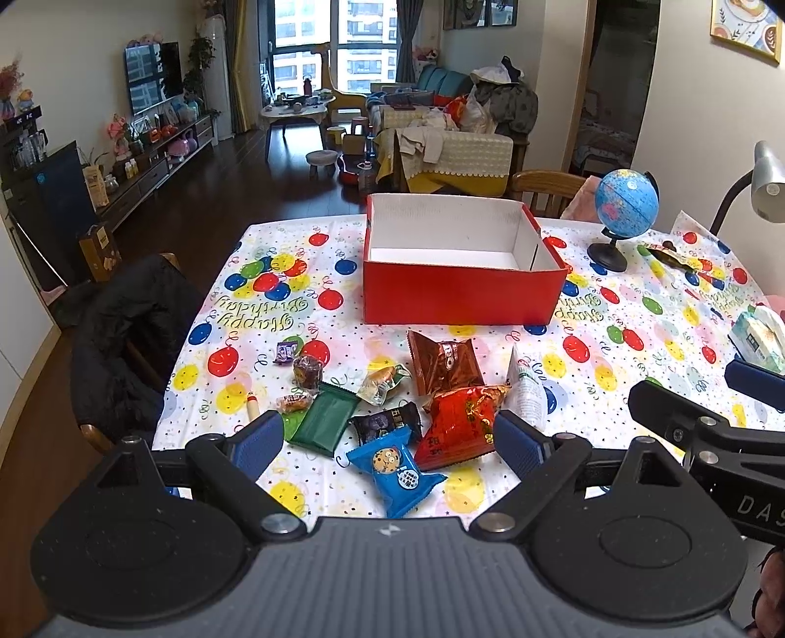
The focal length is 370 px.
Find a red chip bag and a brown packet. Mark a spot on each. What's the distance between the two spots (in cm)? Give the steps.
Red chip bag: pixel (458, 424), depth: about 33.6 cm
Brown packet: pixel (444, 361), depth: about 41.2 cm
Gap across the image: about 5.4 cm
Depth gap = 41.2 - 33.6 = 7.6 cm
Total distance = sqrt(gap across the image^2 + depth gap^2) = sqrt(5.4^2 + 7.6^2) = 9.3 cm
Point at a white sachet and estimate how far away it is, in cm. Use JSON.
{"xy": [527, 389], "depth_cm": 36.9}
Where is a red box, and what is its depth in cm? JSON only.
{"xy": [461, 295], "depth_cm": 47.6}
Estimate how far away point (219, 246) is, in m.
2.06
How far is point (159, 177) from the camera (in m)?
2.55
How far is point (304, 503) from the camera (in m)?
0.33
